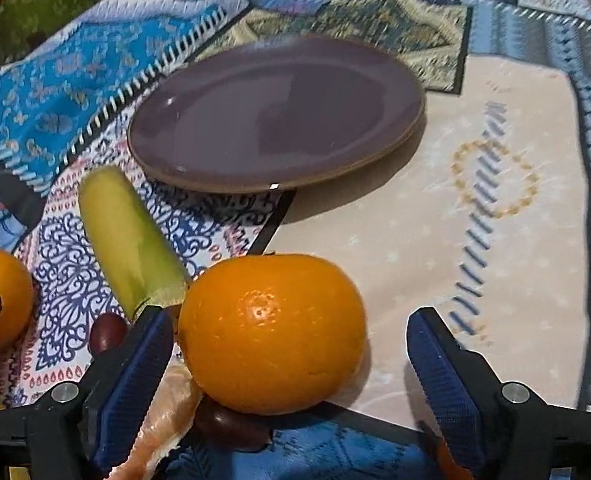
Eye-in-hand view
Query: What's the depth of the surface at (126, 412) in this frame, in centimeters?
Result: 7.6 centimeters
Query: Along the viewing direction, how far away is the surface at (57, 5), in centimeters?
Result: 109.8 centimeters
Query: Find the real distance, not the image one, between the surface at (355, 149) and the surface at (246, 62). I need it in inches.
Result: 5.8 inches
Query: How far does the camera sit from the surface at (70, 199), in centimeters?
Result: 23.2 centimeters
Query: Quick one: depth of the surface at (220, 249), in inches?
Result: 7.6 inches
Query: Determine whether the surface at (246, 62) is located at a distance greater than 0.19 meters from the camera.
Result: Yep
